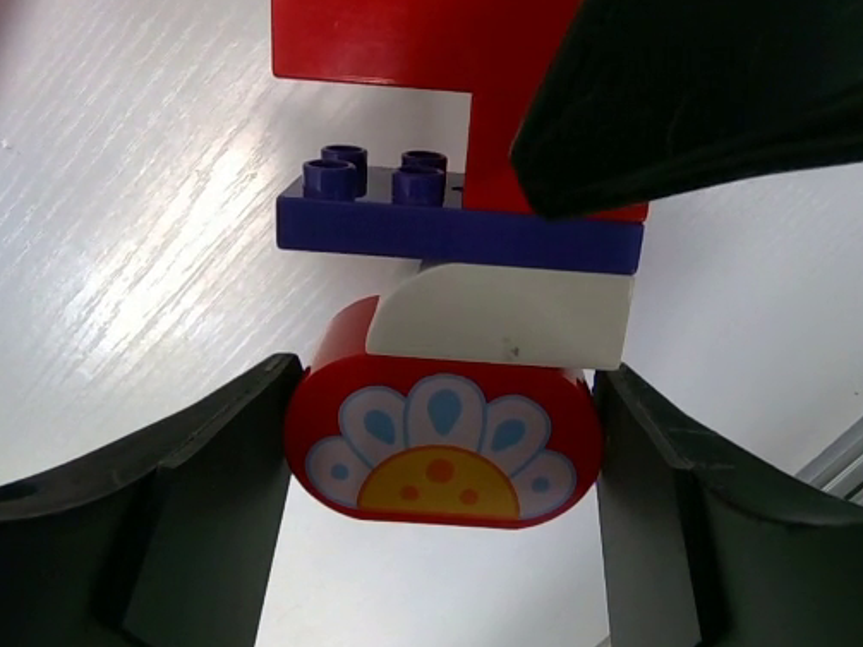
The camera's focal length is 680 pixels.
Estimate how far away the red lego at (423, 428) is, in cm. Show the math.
True size ≈ 5.9 cm
Opposite edges: (300, 383), (587, 488)
Apparent size = √((587 − 300)² + (488 − 383)²) = 306 px
Depth = focal length × true size / apparent size = 680 × 5.9 / 306 = 13.1 cm
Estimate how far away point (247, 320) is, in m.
0.203
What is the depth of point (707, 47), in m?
0.075
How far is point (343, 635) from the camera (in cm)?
24.7
